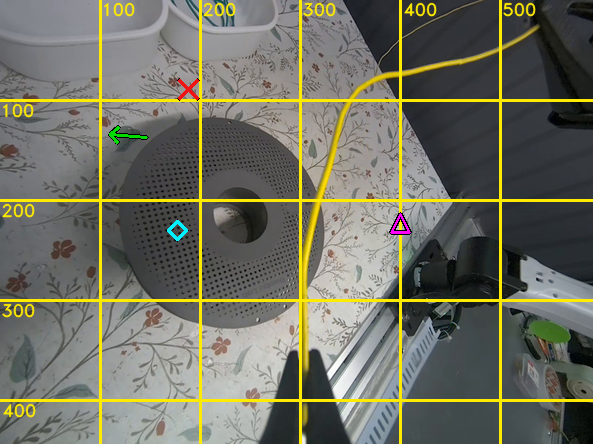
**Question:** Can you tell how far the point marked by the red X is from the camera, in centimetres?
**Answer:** 33

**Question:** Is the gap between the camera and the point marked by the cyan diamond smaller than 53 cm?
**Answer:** yes

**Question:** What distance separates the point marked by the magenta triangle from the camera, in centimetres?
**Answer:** 48

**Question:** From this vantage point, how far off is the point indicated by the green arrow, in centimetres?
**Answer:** 27

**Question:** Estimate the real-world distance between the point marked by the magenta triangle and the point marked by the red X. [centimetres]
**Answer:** 41

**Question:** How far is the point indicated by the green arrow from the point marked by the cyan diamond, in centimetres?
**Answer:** 14

